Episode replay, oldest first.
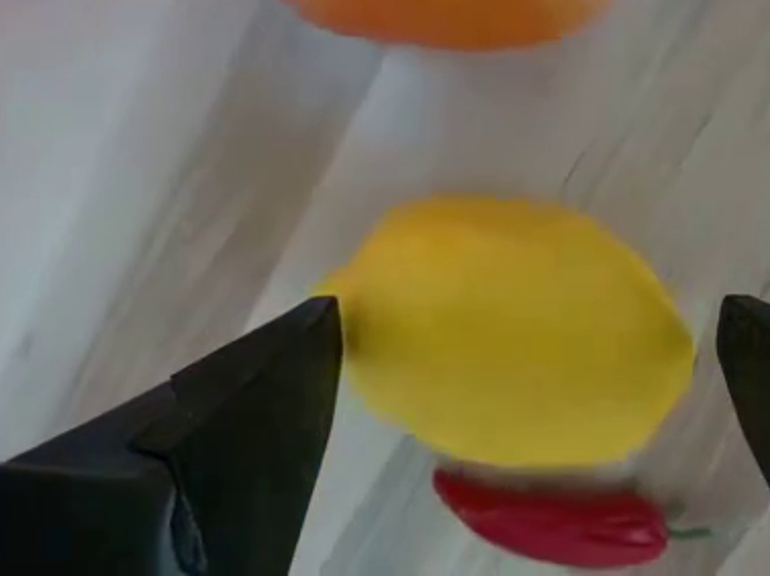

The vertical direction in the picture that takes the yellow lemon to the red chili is down.
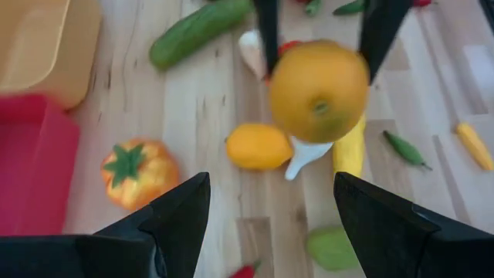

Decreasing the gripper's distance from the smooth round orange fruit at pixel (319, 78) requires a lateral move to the right.
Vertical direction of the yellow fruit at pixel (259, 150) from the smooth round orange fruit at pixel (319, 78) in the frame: down
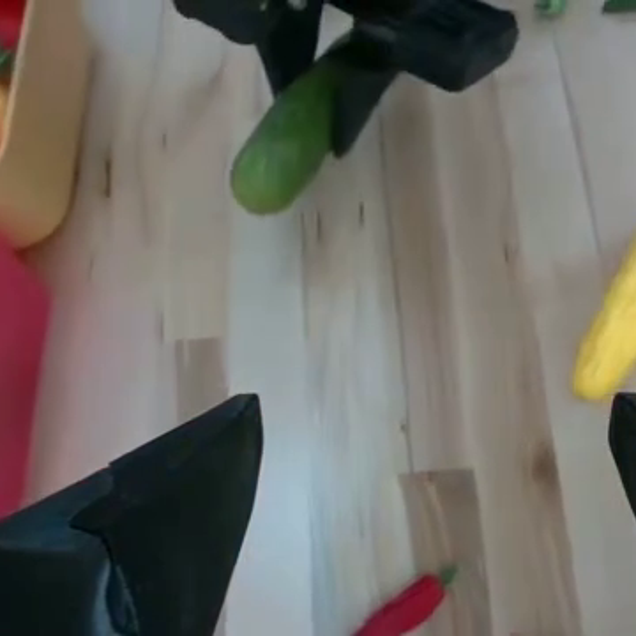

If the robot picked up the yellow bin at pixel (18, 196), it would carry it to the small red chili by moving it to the right in the frame.
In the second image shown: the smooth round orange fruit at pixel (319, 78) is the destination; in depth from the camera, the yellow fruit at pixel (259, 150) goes closer
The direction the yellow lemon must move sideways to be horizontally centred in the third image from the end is left.
